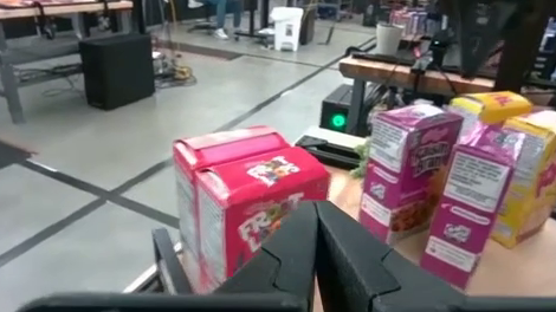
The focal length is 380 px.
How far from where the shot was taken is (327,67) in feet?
16.53

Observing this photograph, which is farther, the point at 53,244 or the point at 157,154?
the point at 157,154

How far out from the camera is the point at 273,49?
573.6 centimetres

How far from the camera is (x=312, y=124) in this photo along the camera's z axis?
330.1cm

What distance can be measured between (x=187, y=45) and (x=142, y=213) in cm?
400.2

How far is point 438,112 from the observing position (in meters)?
0.34

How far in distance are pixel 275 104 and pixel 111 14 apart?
176.1 centimetres

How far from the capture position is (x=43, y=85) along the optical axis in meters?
3.80

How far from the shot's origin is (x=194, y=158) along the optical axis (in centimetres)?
24.4

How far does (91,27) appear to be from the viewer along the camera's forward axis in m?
3.71

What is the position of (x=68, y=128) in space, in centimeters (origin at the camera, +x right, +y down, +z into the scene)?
(-162.4, -21.6, 296.9)

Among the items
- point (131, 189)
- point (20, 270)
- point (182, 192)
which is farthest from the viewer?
point (131, 189)

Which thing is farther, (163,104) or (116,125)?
(163,104)

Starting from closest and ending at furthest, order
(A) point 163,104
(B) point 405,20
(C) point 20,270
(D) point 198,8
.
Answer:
(C) point 20,270
(B) point 405,20
(A) point 163,104
(D) point 198,8

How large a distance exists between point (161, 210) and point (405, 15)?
5.454 feet

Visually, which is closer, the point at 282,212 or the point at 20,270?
the point at 282,212

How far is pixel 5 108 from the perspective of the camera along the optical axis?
3.25 meters

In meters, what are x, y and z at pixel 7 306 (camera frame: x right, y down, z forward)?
(-1.043, 0.582, 1.483)

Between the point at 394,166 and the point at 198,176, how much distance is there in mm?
178

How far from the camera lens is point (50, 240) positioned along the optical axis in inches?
72.13

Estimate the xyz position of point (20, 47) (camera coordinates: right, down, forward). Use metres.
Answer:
(-2.028, -0.854, 3.012)

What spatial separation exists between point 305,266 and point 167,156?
2.69 meters

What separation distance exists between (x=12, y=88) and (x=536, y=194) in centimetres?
349.9
